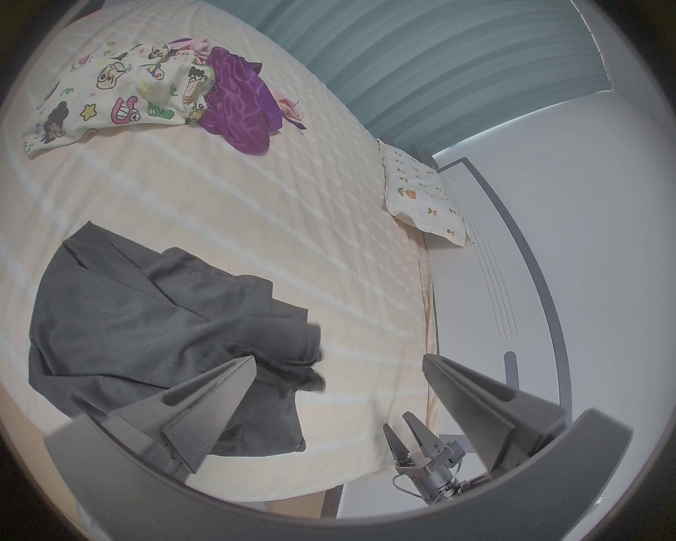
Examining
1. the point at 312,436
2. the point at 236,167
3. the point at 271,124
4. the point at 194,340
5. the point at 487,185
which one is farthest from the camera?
the point at 487,185

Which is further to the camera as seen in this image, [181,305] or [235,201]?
[235,201]

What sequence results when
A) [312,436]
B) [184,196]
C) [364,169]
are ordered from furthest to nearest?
1. [364,169]
2. [312,436]
3. [184,196]

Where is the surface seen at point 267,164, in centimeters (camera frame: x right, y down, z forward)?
(-12.6, -19.1, 28.9)

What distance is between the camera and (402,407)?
36.1cm

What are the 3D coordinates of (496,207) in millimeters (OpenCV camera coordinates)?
(737, -292, 653)

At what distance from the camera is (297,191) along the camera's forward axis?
325mm

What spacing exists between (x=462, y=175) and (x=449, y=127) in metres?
0.573

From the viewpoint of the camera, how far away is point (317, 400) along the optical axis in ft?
0.745

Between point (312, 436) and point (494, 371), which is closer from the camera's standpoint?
point (312, 436)

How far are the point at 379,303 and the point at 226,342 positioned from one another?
0.335 m

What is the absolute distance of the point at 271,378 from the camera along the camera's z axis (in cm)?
18.2

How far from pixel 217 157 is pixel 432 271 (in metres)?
0.830

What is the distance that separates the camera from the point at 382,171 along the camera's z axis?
0.755 metres

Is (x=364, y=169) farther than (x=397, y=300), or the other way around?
(x=364, y=169)

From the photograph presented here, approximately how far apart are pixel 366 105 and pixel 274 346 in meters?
1.575

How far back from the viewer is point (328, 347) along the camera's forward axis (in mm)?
275

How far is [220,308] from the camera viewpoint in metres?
0.168

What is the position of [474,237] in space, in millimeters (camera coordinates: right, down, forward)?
(600, -145, 682)

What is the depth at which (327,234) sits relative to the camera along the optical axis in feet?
1.159

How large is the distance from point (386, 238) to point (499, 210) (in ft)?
2.036

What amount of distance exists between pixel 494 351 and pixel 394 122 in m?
1.556

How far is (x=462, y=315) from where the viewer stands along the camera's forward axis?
22.98 inches
